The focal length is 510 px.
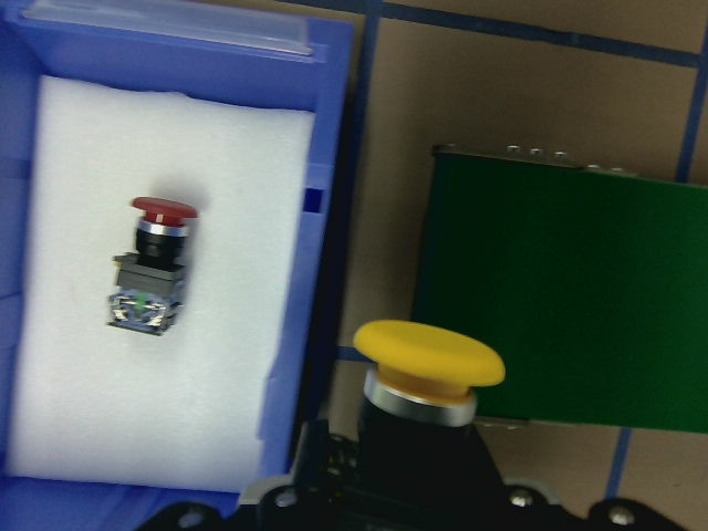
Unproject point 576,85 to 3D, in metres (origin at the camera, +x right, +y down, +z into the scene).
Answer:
(0.156, -0.129, 0.364)

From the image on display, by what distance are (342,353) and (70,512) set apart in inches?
7.83

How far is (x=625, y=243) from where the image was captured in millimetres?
311

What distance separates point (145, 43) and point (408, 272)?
0.709ft

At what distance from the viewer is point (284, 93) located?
32.0cm

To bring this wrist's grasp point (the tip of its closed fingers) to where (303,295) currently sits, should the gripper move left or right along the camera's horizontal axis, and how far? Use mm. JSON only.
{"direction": "left", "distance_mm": 42}

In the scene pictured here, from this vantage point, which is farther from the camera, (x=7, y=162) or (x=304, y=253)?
(x=7, y=162)

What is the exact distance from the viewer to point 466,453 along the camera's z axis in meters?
0.13

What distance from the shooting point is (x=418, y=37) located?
13.84 inches

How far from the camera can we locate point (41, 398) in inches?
13.52

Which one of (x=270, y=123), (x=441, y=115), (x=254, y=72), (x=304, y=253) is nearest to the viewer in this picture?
(x=304, y=253)

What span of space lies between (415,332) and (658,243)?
0.753 ft

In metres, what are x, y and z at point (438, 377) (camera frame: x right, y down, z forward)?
(0.023, 0.030, 0.141)

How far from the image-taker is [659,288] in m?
0.32

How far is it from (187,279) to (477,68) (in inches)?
9.71

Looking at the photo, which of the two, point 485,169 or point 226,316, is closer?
point 485,169

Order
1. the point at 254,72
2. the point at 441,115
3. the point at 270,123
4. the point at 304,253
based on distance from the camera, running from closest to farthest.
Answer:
the point at 304,253 < the point at 254,72 < the point at 270,123 < the point at 441,115

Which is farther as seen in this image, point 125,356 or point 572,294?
point 125,356

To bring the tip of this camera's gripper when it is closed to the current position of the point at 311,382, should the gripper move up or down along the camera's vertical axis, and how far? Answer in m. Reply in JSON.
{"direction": "down", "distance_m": 0.024}

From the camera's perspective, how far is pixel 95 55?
0.30 metres

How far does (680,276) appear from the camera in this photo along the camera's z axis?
0.32m

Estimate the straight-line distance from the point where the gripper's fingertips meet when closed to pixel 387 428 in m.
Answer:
0.03

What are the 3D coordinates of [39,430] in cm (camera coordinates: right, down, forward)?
(-21.5, 11.0, 34.5)

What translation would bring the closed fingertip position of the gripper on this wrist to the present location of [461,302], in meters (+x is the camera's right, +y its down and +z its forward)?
(0.051, -0.036, 0.151)

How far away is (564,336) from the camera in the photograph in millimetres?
315

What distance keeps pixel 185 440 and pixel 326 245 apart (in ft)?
0.55

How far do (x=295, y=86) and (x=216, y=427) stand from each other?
0.23 meters
